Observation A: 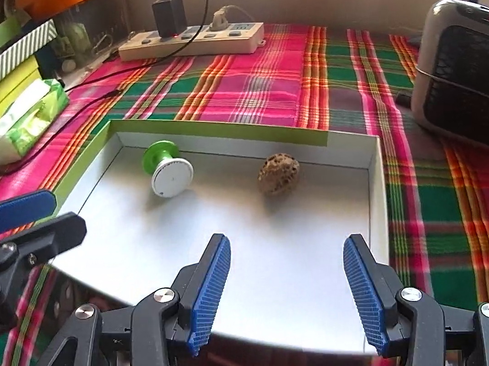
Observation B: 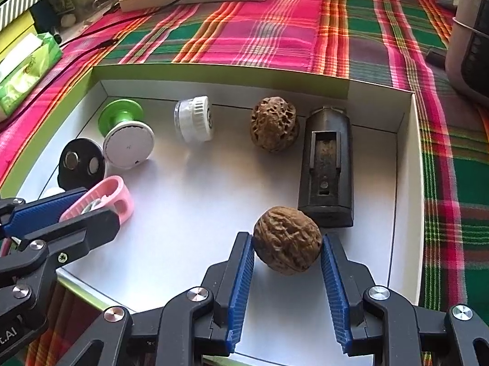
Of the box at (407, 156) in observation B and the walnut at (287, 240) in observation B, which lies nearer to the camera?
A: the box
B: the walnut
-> B
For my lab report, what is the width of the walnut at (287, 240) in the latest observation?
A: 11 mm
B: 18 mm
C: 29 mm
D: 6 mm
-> C
